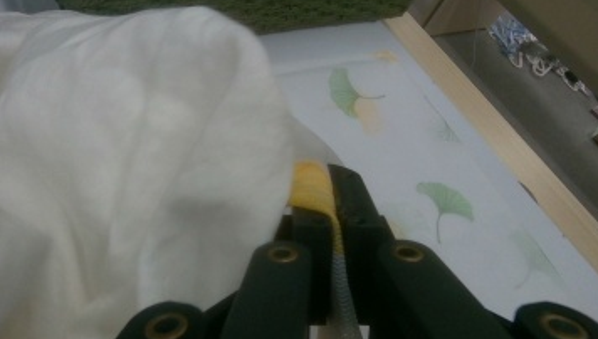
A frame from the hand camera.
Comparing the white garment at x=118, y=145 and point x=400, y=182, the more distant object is point x=400, y=182.
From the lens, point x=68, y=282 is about 6.6 in away.
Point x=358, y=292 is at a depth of 3.1 in.
